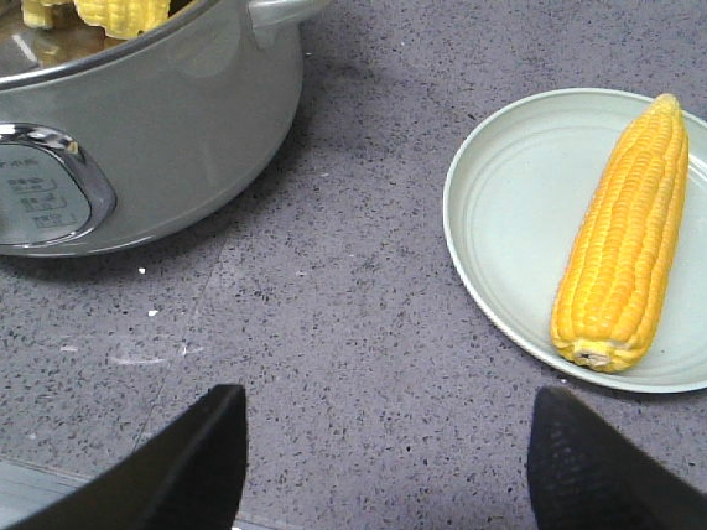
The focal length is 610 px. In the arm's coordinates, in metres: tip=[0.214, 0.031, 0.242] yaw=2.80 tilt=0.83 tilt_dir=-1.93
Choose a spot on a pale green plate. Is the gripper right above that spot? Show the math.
Pale green plate: pixel (493, 248)
Going straight down, the gripper lands at: (378, 517)
Offset right in the image ≈ 0.062 m
Offset up in the image ≈ 0.144 m
Image right, in the arm's axes = (cos(yaw), sin(yaw)) = (cos(2.80), sin(2.80)) = (-0.942, 0.335)
Image up, in the arm's axes = (-sin(yaw), cos(yaw)) = (-0.335, -0.942)
Move = offset right × image right + offset up × image up = 0.062 × (-0.942, 0.335) + 0.144 × (-0.335, -0.942) = (-0.107, -0.115) m
Goal = tip + move = (0.214, 0.031) + (-0.107, -0.115) = (0.107, -0.084) m
Distance to move = √((-0.107)² + (-0.115)²) = 0.157 m
Lined up (within 0.02 m)? 0.157 ≥ 0.02, so no
